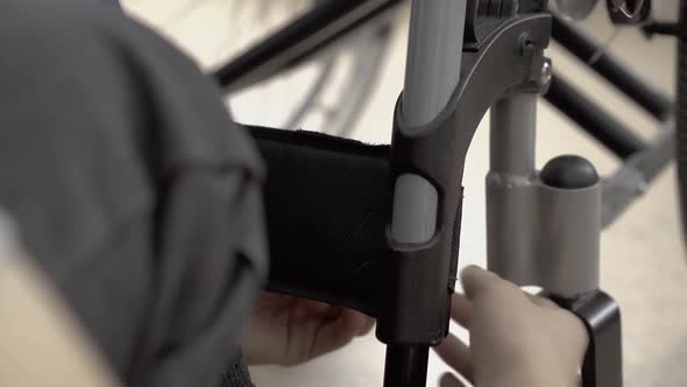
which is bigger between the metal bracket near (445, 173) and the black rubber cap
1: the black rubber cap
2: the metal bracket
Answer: 2
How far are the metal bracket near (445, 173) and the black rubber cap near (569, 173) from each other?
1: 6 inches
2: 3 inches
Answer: 1
